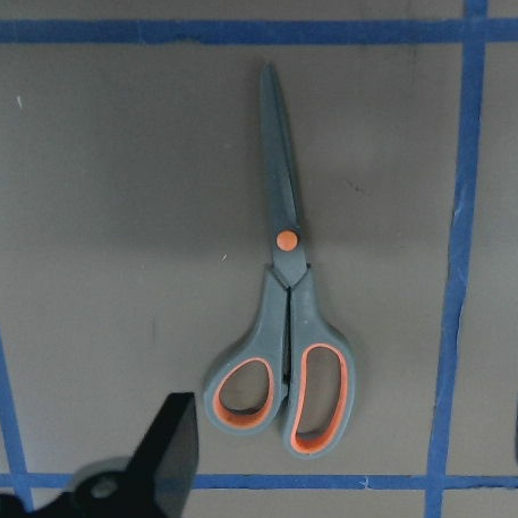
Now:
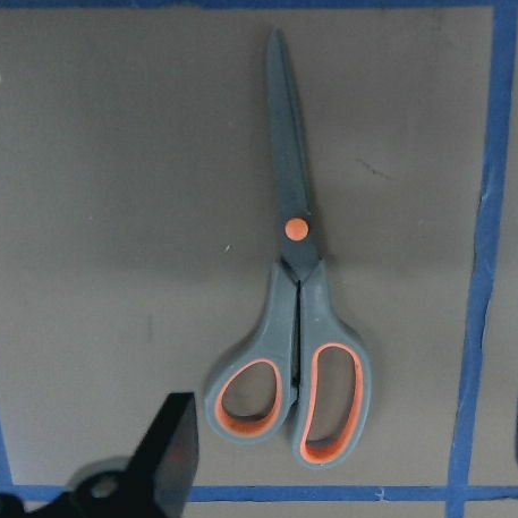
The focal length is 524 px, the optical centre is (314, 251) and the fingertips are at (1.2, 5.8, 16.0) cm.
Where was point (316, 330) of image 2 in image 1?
[304, 331]
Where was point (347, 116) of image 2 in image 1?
[332, 139]
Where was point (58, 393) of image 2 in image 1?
[69, 389]
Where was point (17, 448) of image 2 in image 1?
[32, 439]
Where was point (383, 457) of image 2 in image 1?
[367, 448]
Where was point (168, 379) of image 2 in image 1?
[170, 376]
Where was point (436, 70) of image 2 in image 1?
[412, 99]
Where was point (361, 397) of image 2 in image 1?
[346, 393]
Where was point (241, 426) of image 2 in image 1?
[237, 419]
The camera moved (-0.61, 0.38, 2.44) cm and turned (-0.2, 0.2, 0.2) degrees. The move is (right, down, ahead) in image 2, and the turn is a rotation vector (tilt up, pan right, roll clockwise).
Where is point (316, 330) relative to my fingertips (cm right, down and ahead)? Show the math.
In image 1: (304, 331)
Lens distortion: small, but there's too little parallax to triangulate reliably
Estimated depth ≈ 23.5 cm
Right of the camera = (x - centre x) * depth / focal length = (316 - 314) * 23.5 / 524 = 0.1 cm
Down from the camera = (y - centre y) * depth / focal length = (330 - 251) * 23.5 / 524 = 3.5 cm
From the fingertips = (right, down, depth) - fingertips = (0.1, 3.5, 23.5) - (1.2, 5.8, 16.0) = (-1.1, -2.3, 7.5) cm
Between the fingers? no
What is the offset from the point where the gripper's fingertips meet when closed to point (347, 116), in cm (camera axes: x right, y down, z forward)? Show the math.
In image 1: (332, 139)
Lens distortion: small
Without the rotation = (332, 139) rotated by (0.2, -0.2, -0.2) degrees = (330, 137)
Shift in y = 137 - 116 = 21 px
Pixels from centre = 137 - 251 = -114 px
Depth = (focal length * move down - pixels from centre * move ahead) / shift = (524 * 0.38 - (-114) * 2.44) / 21 = (199.12 - (-278.16)) / 21 = 477.28 / 21 = 22.7 cm
Right of the camera = (x - centre x) * depth / focal length = (347 - 314) * 22.7 / 524 = 1.4 cm
Down from the camera = (y - centre y) * depth / focal length = (116 - 251) * 22.7 / 524 = -5.8 cm
From the fingertips = (right, down, depth) - fingertips = (1.4, -5.8, 22.7) - (1.2, 5.8, 16.0) = (0.2, -11.6, 6.7) cm
Between the fingers? no
